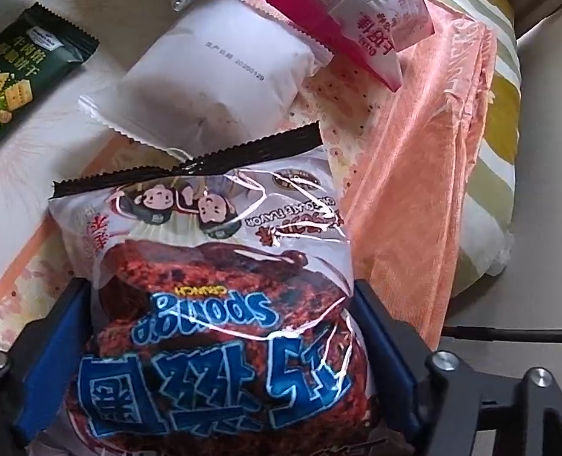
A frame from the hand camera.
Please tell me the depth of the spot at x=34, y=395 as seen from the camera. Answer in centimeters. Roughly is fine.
6 cm.
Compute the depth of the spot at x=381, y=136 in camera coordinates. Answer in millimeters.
213 mm.
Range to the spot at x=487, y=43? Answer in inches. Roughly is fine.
10 in.
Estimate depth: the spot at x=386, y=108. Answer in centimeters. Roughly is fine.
22 cm.
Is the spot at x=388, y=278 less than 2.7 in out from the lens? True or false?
False.
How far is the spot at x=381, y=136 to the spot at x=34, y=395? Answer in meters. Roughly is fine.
0.21 m.
